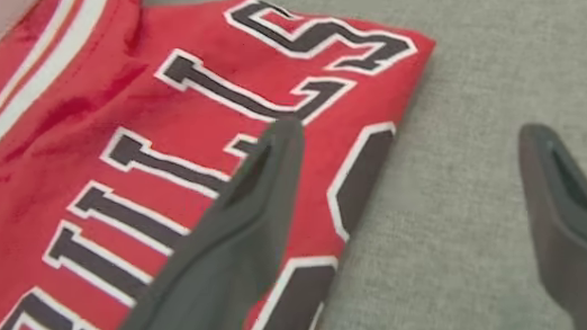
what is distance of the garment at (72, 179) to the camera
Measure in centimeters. 19.8 cm
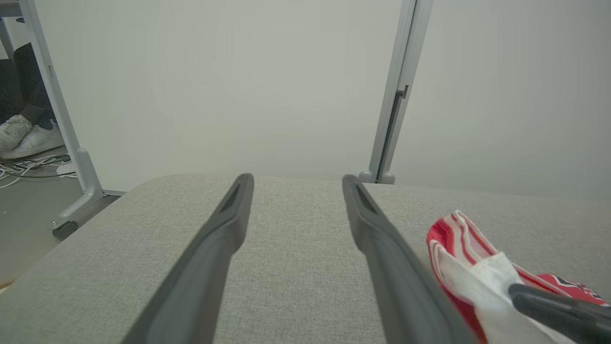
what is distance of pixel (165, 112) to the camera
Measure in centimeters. 72.3 cm
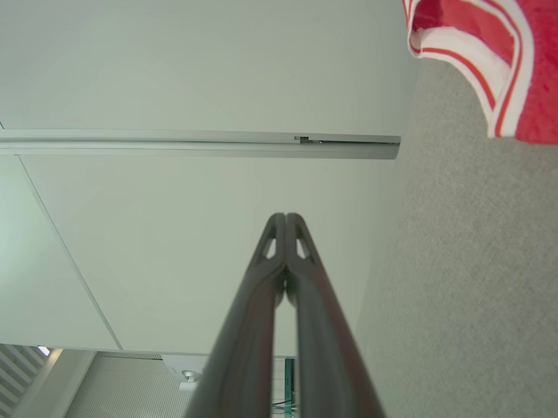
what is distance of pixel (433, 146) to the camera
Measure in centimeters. 27.3 cm
